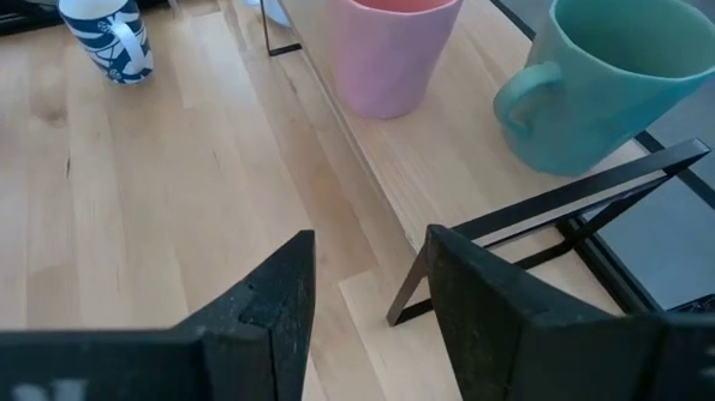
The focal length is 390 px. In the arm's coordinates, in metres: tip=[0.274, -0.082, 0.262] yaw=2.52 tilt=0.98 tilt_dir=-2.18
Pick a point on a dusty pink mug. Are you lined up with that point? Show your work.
Dusty pink mug: pixel (395, 30)
Going straight down, the gripper lands at: (347, 394)
Gap right in the picture ≈ 0.026 m
Gap up in the picture ≈ 0.155 m
Picture right, in the arm's axes = (cos(yaw), sin(yaw)) = (cos(2.52), sin(2.52)) = (-0.813, 0.582)
Picture up, in the arm's axes = (-sin(yaw), cos(yaw)) = (-0.582, -0.813)
Move = gap right × picture right + gap up × picture up = 0.026 × (-0.813, 0.582) + 0.155 × (-0.582, -0.813) = (-0.111, -0.111) m
Goal = tip + move = (0.274, -0.082) + (-0.111, -0.111) = (0.163, -0.193) m
Distance to move = √((-0.111)² + (-0.111)²) = 0.157 m
Lined up (within 0.02 m)? 0.157 ≥ 0.02, so no
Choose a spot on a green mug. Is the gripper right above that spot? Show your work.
Green mug: pixel (623, 54)
Going straight down, the gripper lands at: (347, 394)
Gap right in the picture ≈ 0.170 m
Gap up in the picture ≈ 0.159 m
Picture right, in the arm's axes = (cos(yaw), sin(yaw)) = (cos(2.52), sin(2.52)) = (-0.813, 0.582)
Picture up, in the arm's axes = (-sin(yaw), cos(yaw)) = (-0.582, -0.813)
Move = gap right × picture right + gap up × picture up = 0.170 × (-0.813, 0.582) + 0.159 × (-0.582, -0.813) = (-0.231, -0.030) m
Goal = tip + move = (0.274, -0.082) + (-0.231, -0.030) = (0.043, -0.112) m
Distance to move = √((-0.231)² + (-0.030)²) = 0.233 m
Lined up (within 0.02 m)? 0.233 ≥ 0.02, so no
